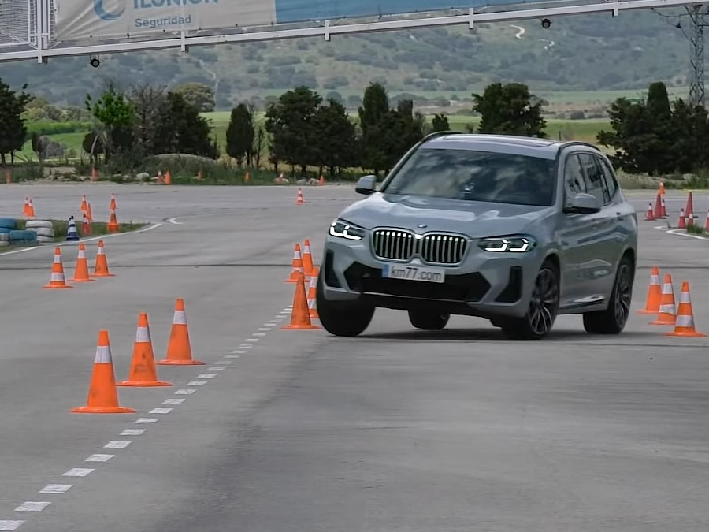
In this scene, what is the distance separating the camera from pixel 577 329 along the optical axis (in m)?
21.2

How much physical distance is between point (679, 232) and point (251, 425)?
35.7m

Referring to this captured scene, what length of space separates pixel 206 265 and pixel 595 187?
44.7 ft

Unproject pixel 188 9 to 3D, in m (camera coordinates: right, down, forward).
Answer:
(-4.41, -6.82, 54.47)

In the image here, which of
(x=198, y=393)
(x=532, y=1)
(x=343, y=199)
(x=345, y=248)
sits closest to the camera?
(x=198, y=393)

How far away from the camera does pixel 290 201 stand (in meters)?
66.3

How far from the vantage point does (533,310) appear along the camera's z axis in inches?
715

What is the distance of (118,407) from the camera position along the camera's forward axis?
1302 cm

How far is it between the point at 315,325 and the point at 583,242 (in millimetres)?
3132

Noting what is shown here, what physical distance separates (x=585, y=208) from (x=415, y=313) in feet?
7.88

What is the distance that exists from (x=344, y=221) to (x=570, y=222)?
2205mm

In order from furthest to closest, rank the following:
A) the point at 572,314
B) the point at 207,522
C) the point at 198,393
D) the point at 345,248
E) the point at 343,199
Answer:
the point at 343,199, the point at 572,314, the point at 345,248, the point at 198,393, the point at 207,522

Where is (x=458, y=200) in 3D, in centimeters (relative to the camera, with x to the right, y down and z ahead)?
(95, -59, 1858)

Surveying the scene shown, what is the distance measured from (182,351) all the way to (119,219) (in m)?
38.8

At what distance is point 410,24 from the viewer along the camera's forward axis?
50.9m

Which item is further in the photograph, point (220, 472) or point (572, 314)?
point (572, 314)

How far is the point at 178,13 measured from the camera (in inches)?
2152

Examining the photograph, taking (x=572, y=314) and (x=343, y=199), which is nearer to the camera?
(x=572, y=314)

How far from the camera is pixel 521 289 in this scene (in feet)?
58.2

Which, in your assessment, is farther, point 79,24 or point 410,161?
point 79,24

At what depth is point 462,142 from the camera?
19551 mm

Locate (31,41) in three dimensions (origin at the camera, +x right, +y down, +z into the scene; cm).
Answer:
(-895, -623, 5684)

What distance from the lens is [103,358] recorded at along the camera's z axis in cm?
1294
